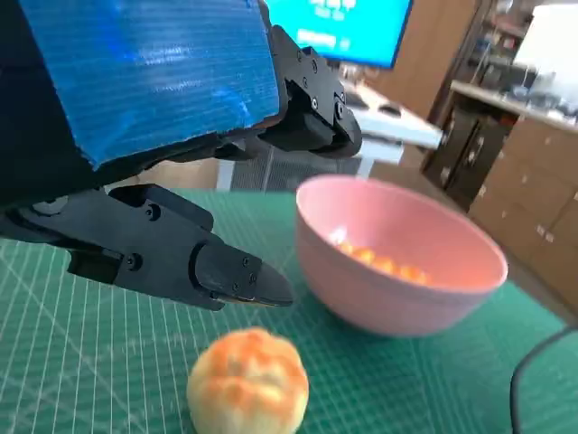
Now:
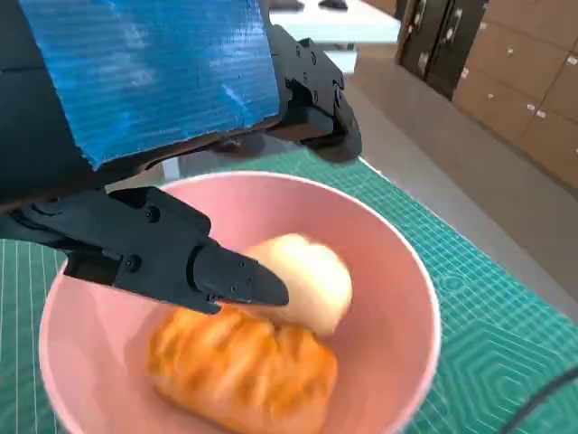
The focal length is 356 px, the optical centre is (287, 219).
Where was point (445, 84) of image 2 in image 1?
[464, 198]
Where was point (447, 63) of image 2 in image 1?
[466, 180]
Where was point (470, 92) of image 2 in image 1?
[485, 208]
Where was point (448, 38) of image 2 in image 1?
[470, 159]
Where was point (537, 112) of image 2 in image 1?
[546, 237]
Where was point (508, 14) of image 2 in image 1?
[524, 150]
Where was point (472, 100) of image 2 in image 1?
[487, 216]
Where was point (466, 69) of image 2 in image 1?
[484, 188]
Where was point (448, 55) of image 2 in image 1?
[468, 175]
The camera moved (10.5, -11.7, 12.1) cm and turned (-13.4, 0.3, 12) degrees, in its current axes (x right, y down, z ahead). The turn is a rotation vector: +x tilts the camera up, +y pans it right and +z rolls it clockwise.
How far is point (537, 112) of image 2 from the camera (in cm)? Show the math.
In image 1: (546, 237)
Lens distortion: small
Corrected for the turn = (546, 237) rotated by (13.4, -0.3, -12) degrees = (541, 97)
Disparity in y = 97 − 112 = -15 px
Pixels from centre = 97 − 219 = -122 px
Depth = (focal length × move down − pixels from centre × move ahead) ÷ disparity = (356 × (-11.7) − (-122) × 12.1) ÷ (-15) = (-4165.2 − (-1476.2)) ÷ (-15) = -2689 ÷ (-15) = 179.3 cm
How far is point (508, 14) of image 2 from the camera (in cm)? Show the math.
In image 1: (524, 150)
Lens distortion: small
Corrected for the turn = (524, 150) rotated by (13.4, -0.3, -12) degrees = (513, 5)
Disparity in y = 5 − 14 = -9 px, too small to triangulate
Estimated depth ≈ 190.8 cm
